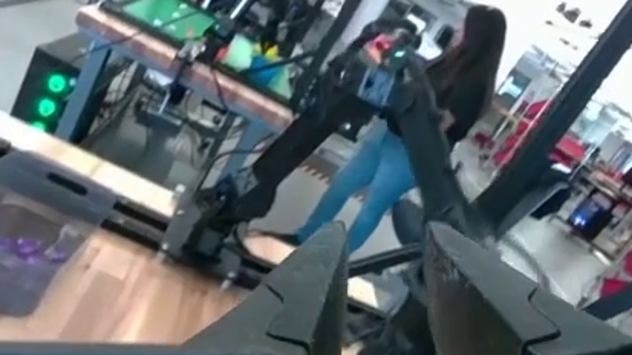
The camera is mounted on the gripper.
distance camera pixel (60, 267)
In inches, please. 22.3 inches.
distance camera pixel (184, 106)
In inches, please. 110.1 inches.
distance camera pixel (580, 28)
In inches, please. 178.0 inches.
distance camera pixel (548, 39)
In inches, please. 182.2 inches.
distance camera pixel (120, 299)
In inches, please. 25.8 inches.
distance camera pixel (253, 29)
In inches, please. 92.9 inches.
